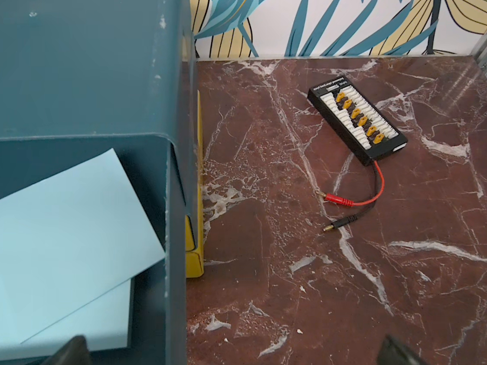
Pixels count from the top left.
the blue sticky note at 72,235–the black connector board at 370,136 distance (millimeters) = 386
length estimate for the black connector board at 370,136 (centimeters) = 14.3
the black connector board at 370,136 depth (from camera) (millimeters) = 412
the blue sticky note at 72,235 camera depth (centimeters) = 17.7
